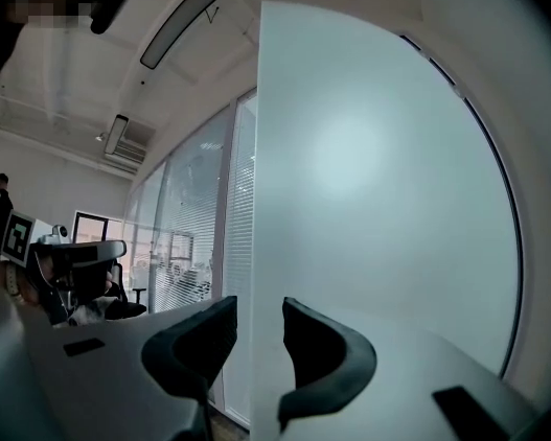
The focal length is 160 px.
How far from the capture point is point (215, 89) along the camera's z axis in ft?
4.710

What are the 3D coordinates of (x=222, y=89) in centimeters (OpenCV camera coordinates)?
(-54.9, -142.3, 134.4)

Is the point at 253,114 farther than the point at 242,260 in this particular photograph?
Yes

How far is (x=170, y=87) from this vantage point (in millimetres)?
1860

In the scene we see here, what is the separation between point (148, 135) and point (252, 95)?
10.607 feet

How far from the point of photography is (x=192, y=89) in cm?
193.7

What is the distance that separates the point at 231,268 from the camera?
2.730 feet

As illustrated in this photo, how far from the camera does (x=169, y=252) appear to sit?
1235mm

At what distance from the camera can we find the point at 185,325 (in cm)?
6.0

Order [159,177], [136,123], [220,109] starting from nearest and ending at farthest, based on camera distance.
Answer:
[220,109], [159,177], [136,123]

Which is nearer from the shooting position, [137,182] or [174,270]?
[174,270]

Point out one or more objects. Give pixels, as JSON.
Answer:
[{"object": "door", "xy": [379, 182]}]

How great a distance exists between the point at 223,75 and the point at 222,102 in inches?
26.20

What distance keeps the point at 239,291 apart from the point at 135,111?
3853 mm

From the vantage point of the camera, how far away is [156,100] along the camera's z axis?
201.1cm

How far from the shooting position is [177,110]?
212.2 centimetres

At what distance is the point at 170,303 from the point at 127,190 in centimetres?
371.8

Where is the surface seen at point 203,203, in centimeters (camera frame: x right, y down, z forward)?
(-52.5, -12.6, 107.3)
